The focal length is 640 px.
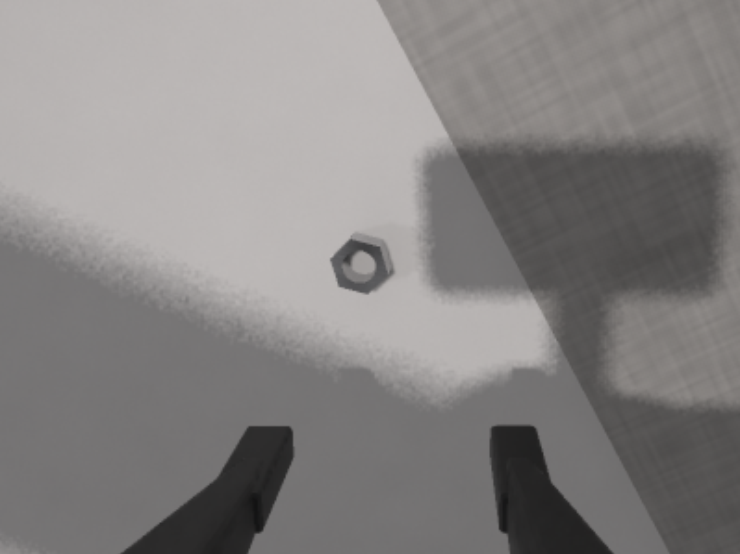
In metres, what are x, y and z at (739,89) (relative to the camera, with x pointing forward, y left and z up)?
(0.137, -0.085, 0.043)

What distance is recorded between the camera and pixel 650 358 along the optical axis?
6.36 inches

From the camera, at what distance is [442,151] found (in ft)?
0.50

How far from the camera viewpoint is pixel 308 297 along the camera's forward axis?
0.559 ft

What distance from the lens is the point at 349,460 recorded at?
0.18m

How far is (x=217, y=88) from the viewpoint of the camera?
15.6cm

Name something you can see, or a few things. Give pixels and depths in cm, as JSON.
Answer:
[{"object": "nut", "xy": [357, 278], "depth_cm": 16.2}]

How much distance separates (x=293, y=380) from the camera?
17.9 cm

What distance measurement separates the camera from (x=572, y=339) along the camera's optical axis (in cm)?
16.3

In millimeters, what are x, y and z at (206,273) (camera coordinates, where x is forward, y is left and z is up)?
(172, 42, 1)

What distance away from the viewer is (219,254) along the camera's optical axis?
0.558 feet

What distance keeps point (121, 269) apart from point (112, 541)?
8.7cm

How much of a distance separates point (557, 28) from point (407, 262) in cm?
6.7
